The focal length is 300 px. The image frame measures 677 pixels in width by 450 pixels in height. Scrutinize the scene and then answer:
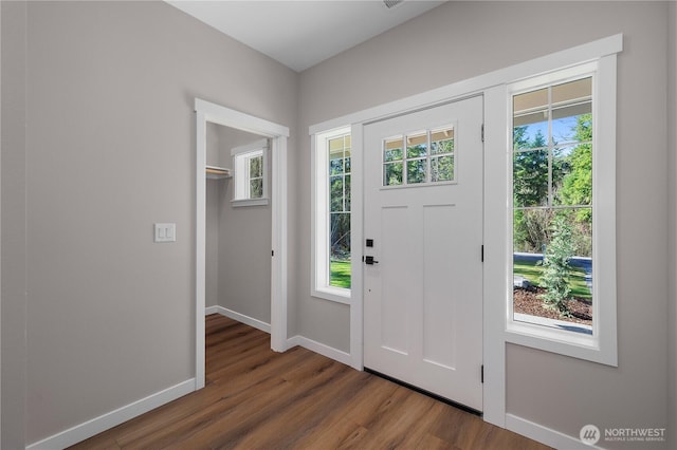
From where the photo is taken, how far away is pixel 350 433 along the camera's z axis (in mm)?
1785

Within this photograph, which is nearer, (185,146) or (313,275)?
(185,146)

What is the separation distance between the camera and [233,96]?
8.26 ft

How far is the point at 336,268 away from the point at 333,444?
1503mm

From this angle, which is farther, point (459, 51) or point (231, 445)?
point (459, 51)

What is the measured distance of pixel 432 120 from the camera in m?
2.17

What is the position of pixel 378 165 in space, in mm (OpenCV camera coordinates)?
(326, -491, 2451)

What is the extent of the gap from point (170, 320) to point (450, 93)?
2531mm

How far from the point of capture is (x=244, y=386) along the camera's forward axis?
230 cm

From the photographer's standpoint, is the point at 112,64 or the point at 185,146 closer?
the point at 112,64

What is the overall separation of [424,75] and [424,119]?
325 millimetres

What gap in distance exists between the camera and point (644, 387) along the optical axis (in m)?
1.46

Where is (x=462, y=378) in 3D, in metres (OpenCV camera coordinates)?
(0.84, 1.03, 2.01)

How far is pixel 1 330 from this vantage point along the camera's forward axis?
0.65 m

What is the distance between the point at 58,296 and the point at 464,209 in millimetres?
2486

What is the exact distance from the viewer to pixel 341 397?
2.15m

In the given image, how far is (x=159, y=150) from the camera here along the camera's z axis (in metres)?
2.06

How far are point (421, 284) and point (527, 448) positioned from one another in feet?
3.49

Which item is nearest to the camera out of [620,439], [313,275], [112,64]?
[620,439]

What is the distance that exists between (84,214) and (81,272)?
334 millimetres

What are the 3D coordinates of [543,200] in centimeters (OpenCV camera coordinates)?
(129, -16, 189)

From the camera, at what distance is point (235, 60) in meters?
2.54

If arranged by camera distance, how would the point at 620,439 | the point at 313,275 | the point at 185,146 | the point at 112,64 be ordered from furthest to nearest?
the point at 313,275
the point at 185,146
the point at 112,64
the point at 620,439
